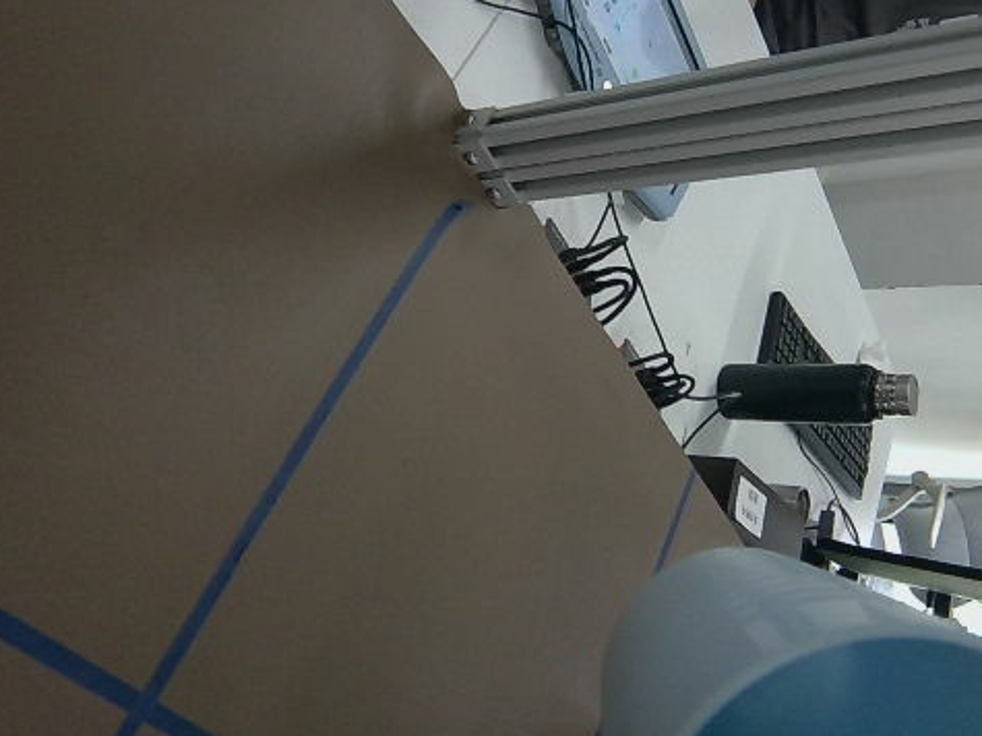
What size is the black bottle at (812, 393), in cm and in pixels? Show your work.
True span ~ 23.7 cm
Edges: (718, 393), (916, 393)
Span in the image = 916 - 718 = 198 px
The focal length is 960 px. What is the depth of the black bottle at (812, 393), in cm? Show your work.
Distance = focal length * true span / span in the image = 960 * 23.7 / 198 = 114.9 cm
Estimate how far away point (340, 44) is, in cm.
56.1
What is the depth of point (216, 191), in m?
0.49
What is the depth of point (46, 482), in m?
0.42
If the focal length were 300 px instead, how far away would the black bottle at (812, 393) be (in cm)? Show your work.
Distance = focal length * true span / span in the image = 300 * 23.7 / 198 = 35.9 cm
